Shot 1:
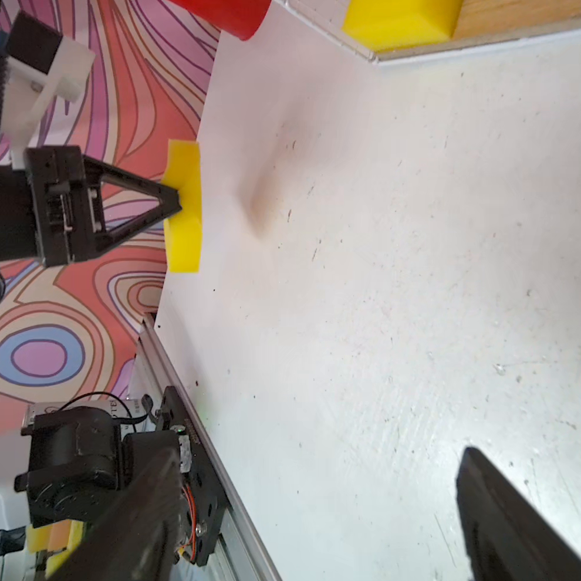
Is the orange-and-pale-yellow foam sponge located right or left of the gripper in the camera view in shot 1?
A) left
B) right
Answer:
A)
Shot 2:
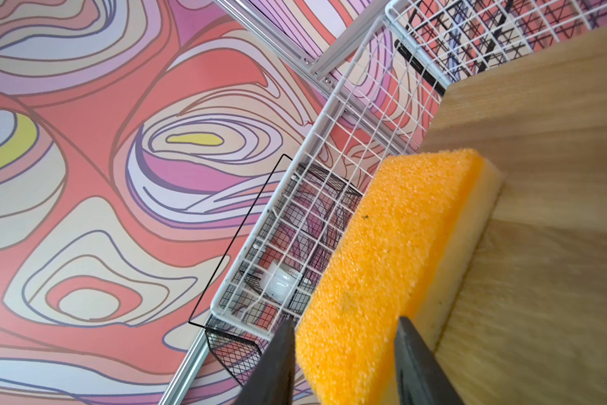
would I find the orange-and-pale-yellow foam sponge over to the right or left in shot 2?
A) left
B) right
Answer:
B)
